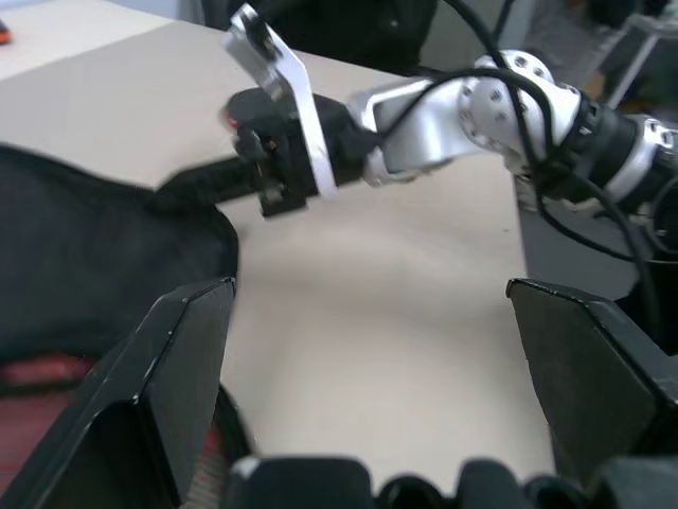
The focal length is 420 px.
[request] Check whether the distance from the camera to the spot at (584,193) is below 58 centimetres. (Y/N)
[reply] Y
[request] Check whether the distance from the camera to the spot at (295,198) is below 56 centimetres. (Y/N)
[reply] Y
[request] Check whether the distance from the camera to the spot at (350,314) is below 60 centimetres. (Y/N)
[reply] Y
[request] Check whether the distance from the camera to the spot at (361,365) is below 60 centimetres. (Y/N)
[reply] Y
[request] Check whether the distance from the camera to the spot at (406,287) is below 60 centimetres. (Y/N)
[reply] Y
